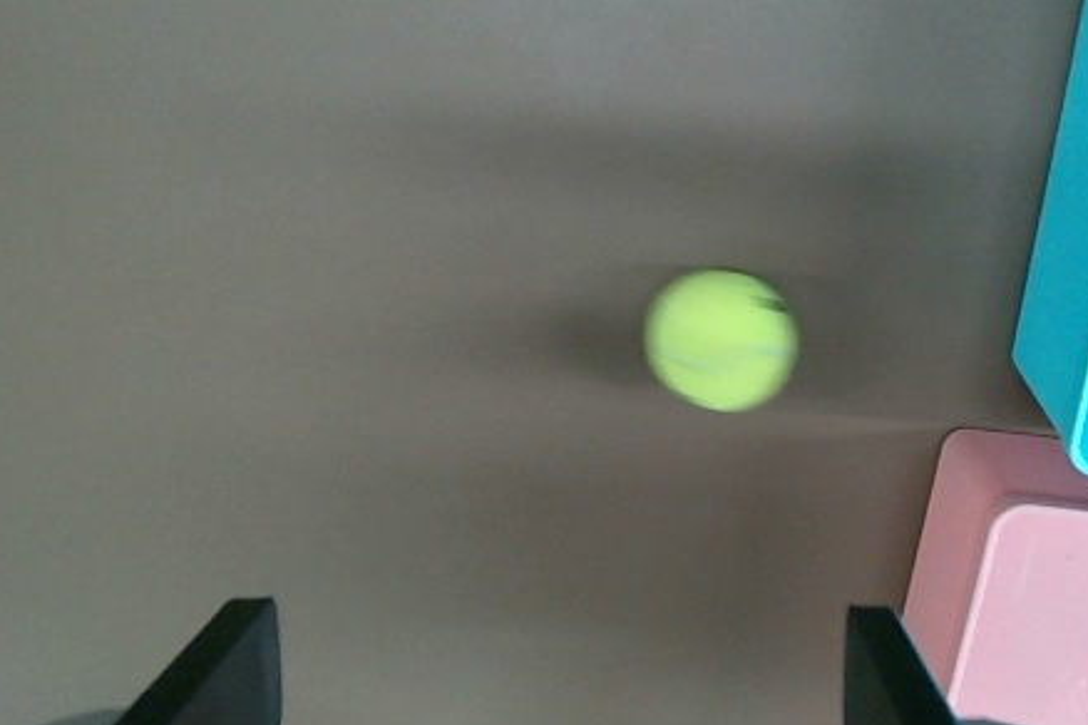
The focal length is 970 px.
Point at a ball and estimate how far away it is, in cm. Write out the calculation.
Pixel: (721, 341)
Edges: (644, 340), (798, 340)
Size in the image = 798 - 644 = 154 px
Actual size ≈ 7.5 cm
Distance from the camera = focal length · actual size / size in the image = 970 · 7.5 / 154 = 47.2 cm
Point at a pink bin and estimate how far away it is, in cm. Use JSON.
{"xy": [952, 549], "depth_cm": 47.9}
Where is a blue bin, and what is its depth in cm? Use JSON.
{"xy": [1076, 252], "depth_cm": 43.2}
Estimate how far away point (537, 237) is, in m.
0.491
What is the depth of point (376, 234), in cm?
49.1
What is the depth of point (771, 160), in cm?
47.8
